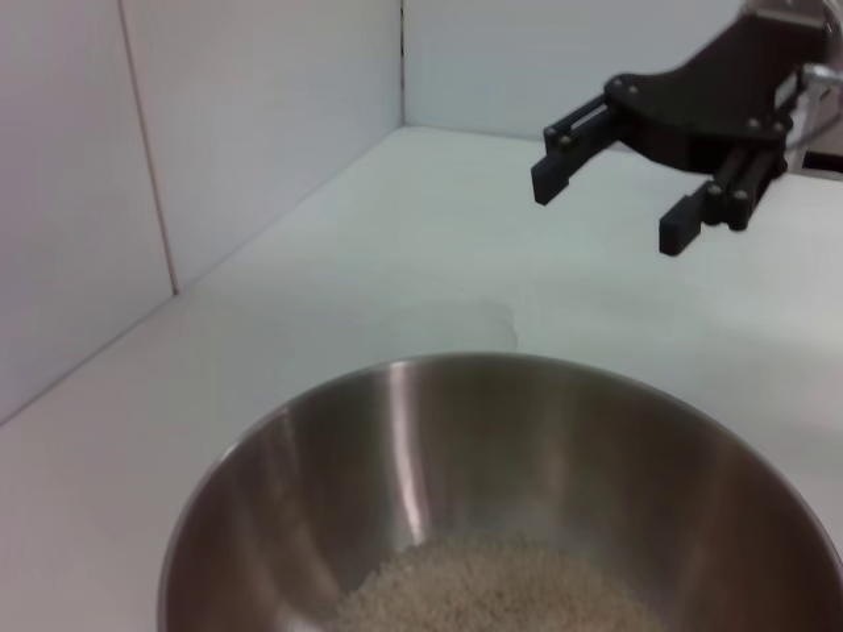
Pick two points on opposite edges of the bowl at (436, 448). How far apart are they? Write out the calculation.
True size ≈ 21.6 cm
Opposite edges: (194, 492), (797, 492)
Size in the image = 797 − 194 = 603 px
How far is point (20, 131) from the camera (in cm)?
42.5
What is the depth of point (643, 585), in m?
0.345
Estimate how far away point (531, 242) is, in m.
0.645
